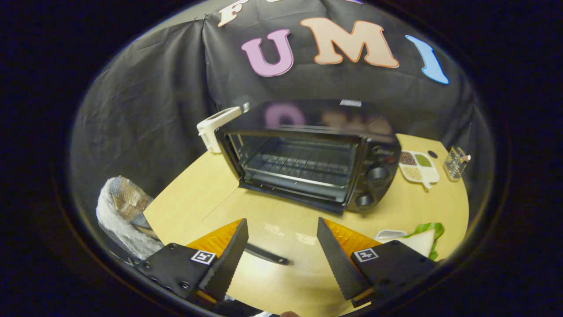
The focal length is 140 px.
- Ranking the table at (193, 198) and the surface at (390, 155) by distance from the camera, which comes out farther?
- the table at (193, 198)
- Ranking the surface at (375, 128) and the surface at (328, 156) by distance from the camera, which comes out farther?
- the surface at (328, 156)
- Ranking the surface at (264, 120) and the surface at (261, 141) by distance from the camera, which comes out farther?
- the surface at (261, 141)
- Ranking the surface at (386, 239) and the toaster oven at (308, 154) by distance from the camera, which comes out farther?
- the toaster oven at (308, 154)
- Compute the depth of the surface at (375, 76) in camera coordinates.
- around 37.8 cm
